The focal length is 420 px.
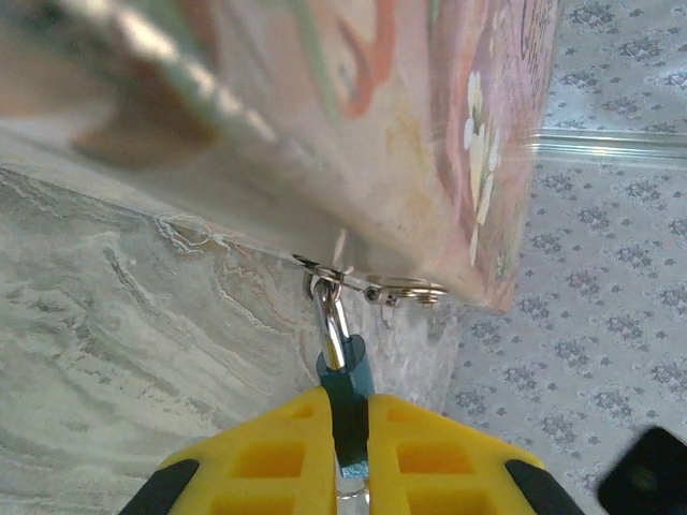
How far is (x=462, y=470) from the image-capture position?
6.7 centimetres

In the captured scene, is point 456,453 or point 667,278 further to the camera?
point 667,278

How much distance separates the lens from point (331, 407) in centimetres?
8.5

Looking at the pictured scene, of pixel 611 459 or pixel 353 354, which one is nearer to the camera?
pixel 353 354

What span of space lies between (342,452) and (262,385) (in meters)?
0.10

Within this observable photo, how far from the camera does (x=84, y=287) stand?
0.334 ft

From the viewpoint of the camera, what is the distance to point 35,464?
9.9 centimetres

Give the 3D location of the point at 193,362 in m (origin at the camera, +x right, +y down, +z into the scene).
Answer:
(-0.052, 0.035, 0.140)

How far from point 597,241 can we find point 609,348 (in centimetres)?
17.2

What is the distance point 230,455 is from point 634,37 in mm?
682

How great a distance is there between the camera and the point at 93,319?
0.11 m

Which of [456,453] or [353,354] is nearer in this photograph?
[456,453]

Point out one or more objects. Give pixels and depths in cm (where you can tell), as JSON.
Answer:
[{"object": "metal hasp", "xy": [403, 289]}, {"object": "chrome shackle", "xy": [334, 322], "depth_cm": 9.0}]

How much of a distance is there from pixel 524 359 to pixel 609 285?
177 millimetres

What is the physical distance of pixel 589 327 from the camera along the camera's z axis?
2.142 feet

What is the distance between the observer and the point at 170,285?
4.96 inches

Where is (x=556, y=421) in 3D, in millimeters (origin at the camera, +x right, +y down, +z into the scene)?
(313, 245, 628)

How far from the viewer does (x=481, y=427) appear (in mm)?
660
